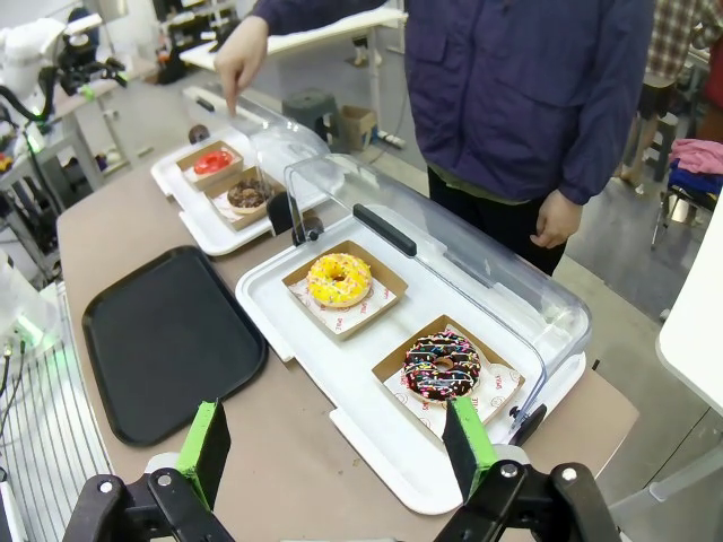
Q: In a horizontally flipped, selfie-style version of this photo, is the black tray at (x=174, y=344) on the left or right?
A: right
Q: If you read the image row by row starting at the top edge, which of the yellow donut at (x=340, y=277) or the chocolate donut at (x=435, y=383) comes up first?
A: the yellow donut
